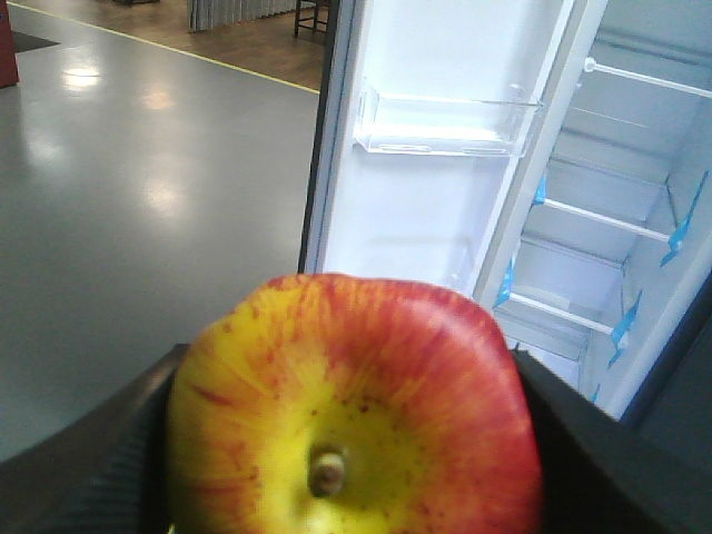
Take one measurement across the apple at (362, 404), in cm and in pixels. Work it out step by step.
Physical size: about 5.9 cm
Edges: (168, 404), (525, 404)
Size in pixels = 525 - 168 = 357 px
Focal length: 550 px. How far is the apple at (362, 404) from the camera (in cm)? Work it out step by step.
Distance from the camera = focal length * physical size / size in pixels = 550 * 5.9 / 357 = 9.1 cm
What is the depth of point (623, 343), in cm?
125.6
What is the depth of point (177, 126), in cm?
350.6
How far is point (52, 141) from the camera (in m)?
3.067
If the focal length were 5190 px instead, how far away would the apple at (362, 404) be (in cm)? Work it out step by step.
Distance from the camera = focal length * physical size / size in pixels = 5190 * 5.9 / 357 = 85.8 cm
